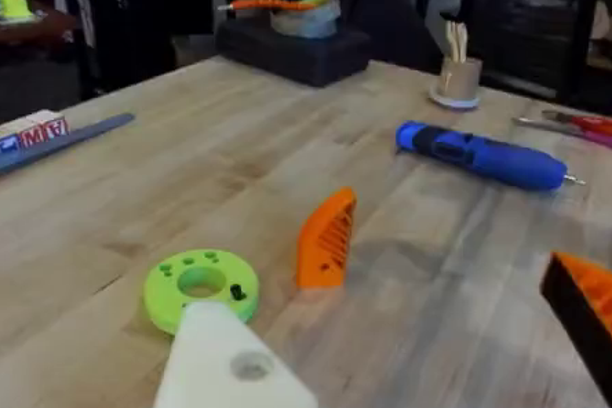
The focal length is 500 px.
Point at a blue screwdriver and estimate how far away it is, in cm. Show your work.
Pixel: (513, 164)
Opposite edges: (395, 135), (583, 182)
Size in the image = sqrt((583 - 395)^2 + (182 - 135)^2) = 194 px
Physical size ≈ 24.0 cm
Distance = focal length * physical size / size in the image = 500 * 24.0 / 194 = 61.9 cm
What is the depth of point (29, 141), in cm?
56.5
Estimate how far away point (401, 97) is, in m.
0.82
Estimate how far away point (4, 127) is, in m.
0.56
